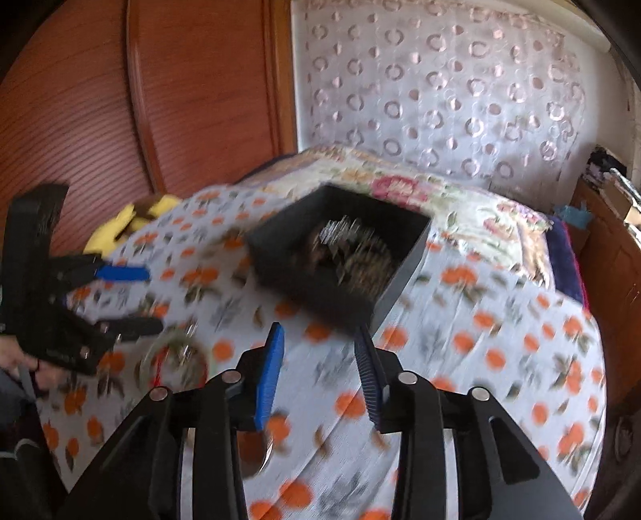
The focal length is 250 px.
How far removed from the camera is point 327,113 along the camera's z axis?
1840mm

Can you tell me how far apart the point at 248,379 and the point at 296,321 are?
128 mm

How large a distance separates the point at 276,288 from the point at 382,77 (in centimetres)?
197.9

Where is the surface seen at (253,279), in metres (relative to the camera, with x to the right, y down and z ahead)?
(-0.066, 0.010, 0.242)

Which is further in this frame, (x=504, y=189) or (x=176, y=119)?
(x=504, y=189)

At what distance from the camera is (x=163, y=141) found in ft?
2.193

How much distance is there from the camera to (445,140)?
4.943ft

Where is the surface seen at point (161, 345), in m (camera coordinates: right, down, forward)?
(-0.144, 0.069, 0.184)

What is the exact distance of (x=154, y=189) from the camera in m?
0.730

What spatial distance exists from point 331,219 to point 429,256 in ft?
0.397

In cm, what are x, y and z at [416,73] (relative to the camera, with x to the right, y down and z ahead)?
(70.9, -143.5, 127.1)

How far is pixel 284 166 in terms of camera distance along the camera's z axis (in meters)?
1.066

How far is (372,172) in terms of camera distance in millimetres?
1118

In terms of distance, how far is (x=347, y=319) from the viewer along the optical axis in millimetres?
175

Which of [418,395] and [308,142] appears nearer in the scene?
[418,395]

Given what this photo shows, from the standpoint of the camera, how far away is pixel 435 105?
1.372 m

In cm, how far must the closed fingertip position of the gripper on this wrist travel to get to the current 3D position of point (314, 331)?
6.9

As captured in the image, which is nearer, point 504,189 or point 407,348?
point 407,348

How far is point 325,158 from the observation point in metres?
1.180

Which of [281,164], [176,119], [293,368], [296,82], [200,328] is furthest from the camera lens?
[296,82]

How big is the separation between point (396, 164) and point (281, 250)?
1182 millimetres

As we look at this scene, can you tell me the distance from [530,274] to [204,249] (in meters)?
0.881

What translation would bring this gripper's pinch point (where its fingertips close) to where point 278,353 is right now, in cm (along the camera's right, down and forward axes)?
(-1.9, -0.1, -3.0)

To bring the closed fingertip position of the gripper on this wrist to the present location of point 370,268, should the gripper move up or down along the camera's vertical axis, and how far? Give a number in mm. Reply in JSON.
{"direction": "up", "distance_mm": 38}

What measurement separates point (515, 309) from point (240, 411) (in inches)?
10.25

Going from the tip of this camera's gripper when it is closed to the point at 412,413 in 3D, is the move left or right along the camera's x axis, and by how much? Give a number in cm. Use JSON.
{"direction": "right", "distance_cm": 2.6}

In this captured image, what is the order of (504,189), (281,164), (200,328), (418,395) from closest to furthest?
(418,395) < (200,328) < (281,164) < (504,189)
